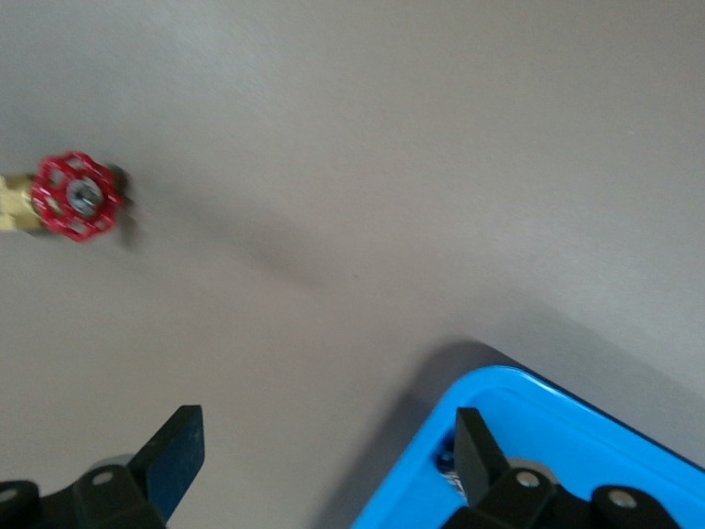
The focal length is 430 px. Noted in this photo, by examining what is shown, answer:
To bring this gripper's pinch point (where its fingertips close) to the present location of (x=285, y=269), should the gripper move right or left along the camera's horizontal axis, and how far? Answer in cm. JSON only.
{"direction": "left", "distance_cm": 3.7}

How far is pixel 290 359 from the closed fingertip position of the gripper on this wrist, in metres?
0.141

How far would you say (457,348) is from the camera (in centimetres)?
29.8

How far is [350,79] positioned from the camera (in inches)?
10.21

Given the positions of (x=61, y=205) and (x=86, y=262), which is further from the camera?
(x=86, y=262)

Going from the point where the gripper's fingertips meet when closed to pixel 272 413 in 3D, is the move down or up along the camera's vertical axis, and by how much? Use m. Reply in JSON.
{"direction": "down", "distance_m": 0.043}

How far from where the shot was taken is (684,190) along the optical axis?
272 millimetres

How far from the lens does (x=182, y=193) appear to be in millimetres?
275

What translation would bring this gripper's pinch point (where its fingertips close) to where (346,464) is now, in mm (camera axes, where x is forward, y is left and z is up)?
(155, -3, -85)

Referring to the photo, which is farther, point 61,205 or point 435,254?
point 435,254

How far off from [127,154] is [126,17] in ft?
0.263

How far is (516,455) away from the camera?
31.3cm

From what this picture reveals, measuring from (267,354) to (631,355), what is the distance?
0.842 feet

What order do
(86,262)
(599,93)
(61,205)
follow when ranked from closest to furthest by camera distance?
(61,205)
(599,93)
(86,262)

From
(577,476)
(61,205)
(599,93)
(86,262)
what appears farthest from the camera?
(577,476)

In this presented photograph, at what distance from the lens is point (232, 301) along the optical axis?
0.291 m

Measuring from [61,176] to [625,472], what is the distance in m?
0.425

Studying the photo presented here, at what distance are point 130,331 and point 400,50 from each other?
0.845 ft

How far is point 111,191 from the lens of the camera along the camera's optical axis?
0.264 meters

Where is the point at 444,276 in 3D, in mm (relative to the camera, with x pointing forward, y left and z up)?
(286, -59, -5)

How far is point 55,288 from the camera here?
0.291 meters

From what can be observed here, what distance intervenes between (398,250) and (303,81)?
121mm

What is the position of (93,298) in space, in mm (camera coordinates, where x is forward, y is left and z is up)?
(292, 181, -20)

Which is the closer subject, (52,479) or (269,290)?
(269,290)

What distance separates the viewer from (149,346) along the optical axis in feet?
0.982

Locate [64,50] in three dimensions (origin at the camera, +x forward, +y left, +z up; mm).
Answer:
(257, 177, 133)

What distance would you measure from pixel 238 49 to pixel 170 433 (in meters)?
0.224
